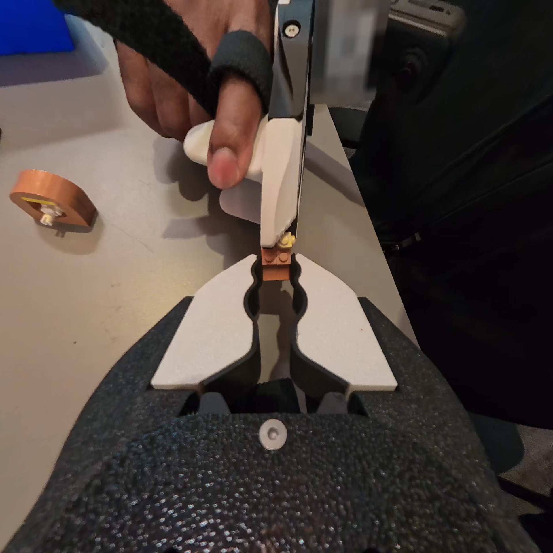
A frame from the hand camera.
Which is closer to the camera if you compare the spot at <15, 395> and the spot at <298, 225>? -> the spot at <15, 395>
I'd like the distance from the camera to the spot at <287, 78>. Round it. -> 0.10 m
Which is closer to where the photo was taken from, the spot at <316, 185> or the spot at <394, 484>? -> the spot at <394, 484>
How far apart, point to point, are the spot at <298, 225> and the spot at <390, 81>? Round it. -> 0.12 m
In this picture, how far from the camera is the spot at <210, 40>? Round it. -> 0.11 m
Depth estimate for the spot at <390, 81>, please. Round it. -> 0.16 m
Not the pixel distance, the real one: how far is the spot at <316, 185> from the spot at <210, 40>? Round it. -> 0.14 m
